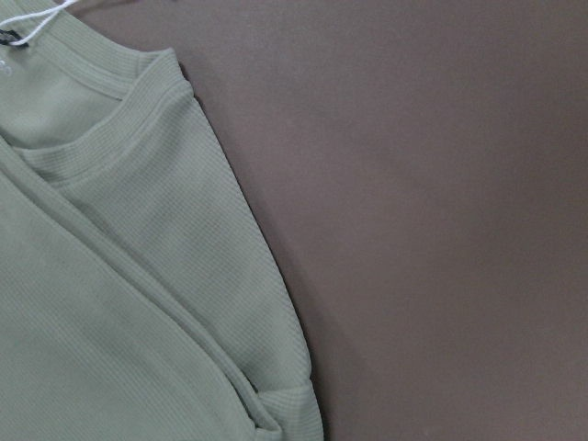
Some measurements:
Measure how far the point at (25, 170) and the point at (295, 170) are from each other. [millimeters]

142 millimeters

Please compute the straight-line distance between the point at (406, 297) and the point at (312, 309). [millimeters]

44 millimeters

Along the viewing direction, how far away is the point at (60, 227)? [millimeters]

217 millimeters

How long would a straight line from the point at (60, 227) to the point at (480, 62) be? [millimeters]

219 millimeters

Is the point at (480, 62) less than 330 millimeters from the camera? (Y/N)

Y

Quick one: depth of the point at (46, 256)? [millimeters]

219 millimeters

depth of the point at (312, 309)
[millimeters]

201 millimeters

